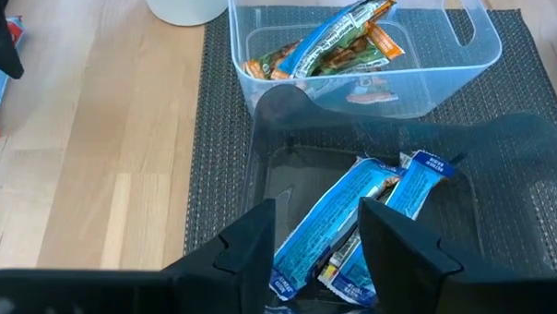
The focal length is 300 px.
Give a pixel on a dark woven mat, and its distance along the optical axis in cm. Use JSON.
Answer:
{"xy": [217, 128], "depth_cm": 27.0}

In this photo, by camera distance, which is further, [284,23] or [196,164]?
[284,23]

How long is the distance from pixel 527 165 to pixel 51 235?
356 millimetres

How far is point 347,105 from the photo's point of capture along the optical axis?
23.6 centimetres

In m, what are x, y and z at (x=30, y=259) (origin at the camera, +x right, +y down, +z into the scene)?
(-0.186, 0.076, 0.222)

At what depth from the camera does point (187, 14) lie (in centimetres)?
30.4

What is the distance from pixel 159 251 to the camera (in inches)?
8.98

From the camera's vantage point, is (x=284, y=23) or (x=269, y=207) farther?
(x=284, y=23)

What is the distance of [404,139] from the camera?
0.786 feet

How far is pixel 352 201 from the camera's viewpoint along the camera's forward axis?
21.6 cm

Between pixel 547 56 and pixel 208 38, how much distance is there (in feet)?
1.189

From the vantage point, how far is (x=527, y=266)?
232 mm

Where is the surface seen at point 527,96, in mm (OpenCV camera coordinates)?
(251, -61, 296)

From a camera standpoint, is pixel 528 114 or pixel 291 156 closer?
pixel 528 114

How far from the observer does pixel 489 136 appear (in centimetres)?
21.6

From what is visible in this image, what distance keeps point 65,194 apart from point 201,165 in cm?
11.1

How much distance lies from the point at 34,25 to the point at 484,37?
0.421 metres

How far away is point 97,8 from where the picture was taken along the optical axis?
321mm
